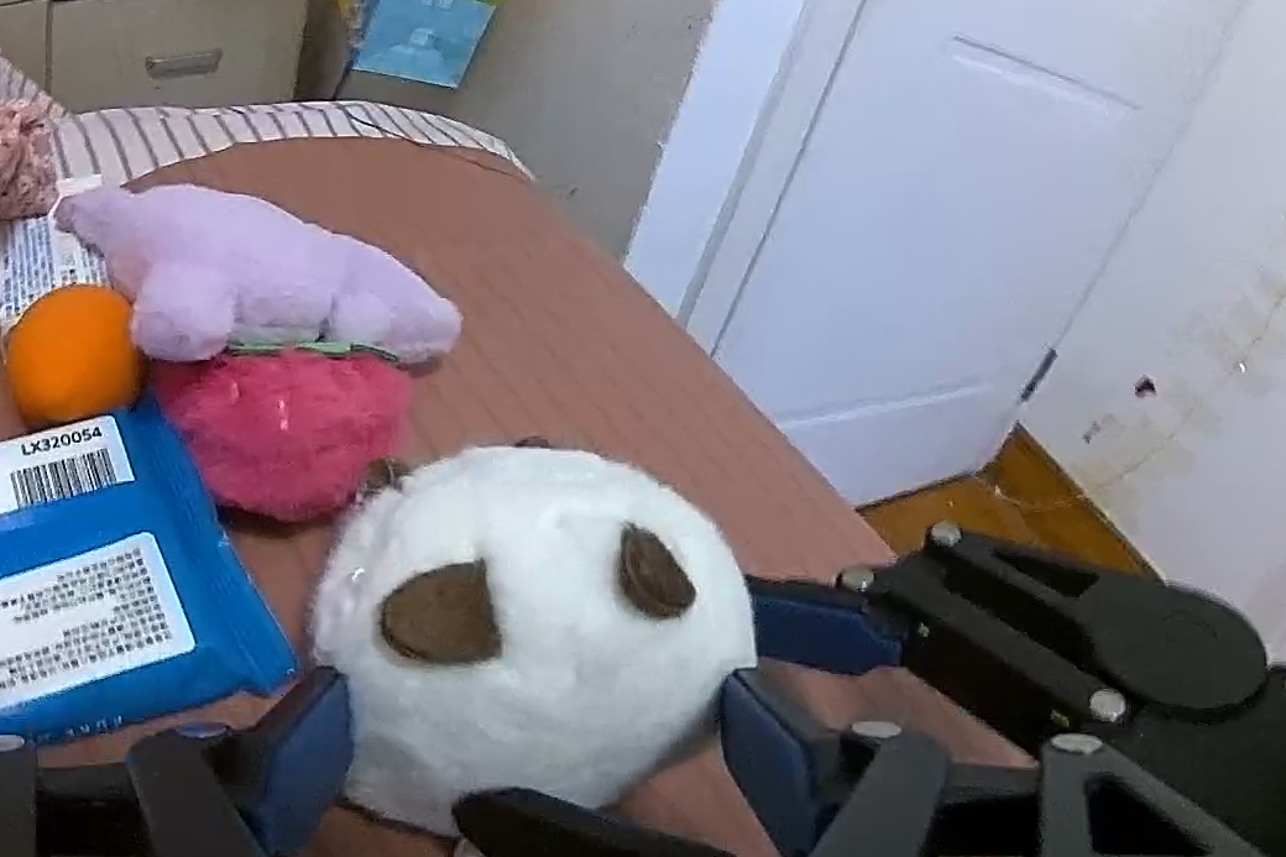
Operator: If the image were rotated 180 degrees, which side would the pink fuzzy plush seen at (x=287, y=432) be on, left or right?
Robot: Right.
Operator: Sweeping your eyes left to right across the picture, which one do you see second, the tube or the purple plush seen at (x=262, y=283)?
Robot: The purple plush.
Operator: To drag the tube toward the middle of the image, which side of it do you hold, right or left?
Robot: Right.
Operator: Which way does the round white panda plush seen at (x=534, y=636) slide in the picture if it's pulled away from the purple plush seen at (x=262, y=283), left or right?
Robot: Right.
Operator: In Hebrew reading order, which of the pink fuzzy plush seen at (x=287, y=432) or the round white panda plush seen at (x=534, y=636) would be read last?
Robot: The pink fuzzy plush.
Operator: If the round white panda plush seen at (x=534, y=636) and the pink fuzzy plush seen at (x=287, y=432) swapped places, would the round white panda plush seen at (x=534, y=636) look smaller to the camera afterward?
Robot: Yes.
